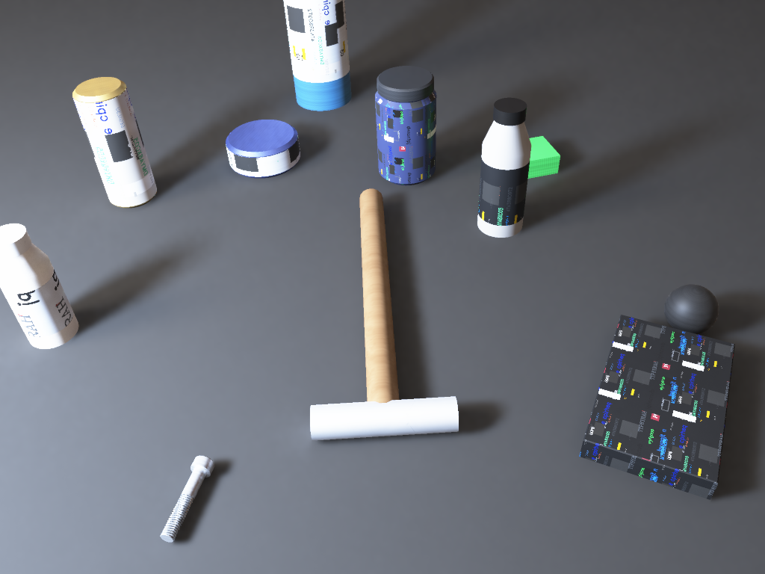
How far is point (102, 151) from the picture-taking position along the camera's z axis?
73.0 cm

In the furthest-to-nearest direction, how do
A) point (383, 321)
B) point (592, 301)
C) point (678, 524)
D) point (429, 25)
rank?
point (429, 25) > point (592, 301) > point (383, 321) > point (678, 524)

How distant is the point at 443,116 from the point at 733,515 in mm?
600

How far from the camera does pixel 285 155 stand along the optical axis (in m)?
0.806

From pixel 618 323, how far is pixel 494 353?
0.106 m

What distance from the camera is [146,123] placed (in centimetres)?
93.0

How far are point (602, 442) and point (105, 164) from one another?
564mm

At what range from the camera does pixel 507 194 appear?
2.231 ft

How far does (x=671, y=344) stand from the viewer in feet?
1.858

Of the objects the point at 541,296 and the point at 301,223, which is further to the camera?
the point at 301,223

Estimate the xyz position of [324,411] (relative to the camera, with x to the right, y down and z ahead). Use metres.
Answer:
(-0.043, 0.093, 0.522)

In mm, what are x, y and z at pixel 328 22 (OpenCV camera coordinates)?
(-67, -326, 864)

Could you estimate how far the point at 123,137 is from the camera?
0.726m

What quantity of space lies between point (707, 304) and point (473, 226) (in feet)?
0.803

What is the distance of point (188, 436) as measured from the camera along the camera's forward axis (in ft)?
1.779

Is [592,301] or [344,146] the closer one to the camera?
[592,301]

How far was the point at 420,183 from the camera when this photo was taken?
796 mm
